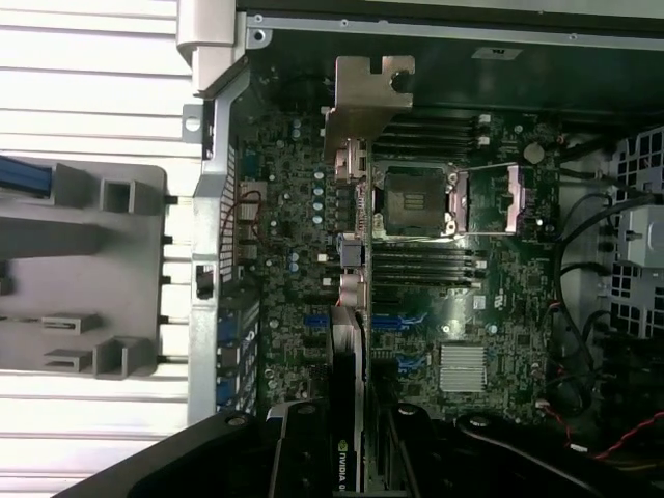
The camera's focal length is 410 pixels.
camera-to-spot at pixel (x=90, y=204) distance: 39.7 cm.
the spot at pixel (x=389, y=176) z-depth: 38.7 cm.
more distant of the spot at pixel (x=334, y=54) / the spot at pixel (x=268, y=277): The spot at pixel (x=268, y=277).
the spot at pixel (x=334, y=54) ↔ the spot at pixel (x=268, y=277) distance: 20.4 cm.
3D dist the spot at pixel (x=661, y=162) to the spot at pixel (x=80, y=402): 58.8 cm.
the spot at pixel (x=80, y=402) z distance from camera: 40.5 cm.
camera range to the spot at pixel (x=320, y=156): 38.7 cm.
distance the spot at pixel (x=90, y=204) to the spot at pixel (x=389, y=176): 29.2 cm.
